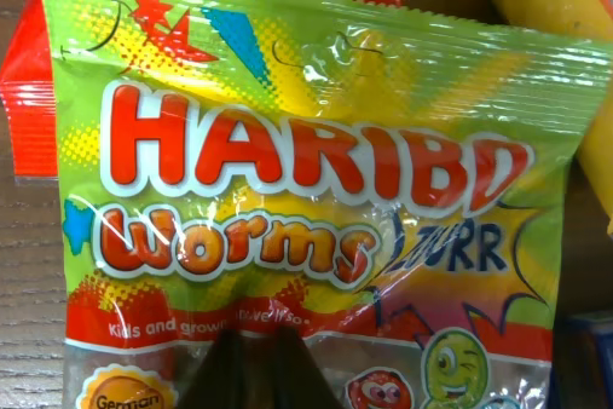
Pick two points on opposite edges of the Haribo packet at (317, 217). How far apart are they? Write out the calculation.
Physical span: about 12.0 cm
Edges: (63, 217), (561, 217)
Apparent span = 561 - 63 = 498 px
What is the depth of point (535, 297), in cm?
9.8
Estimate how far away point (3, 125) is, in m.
0.109
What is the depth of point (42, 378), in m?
0.104
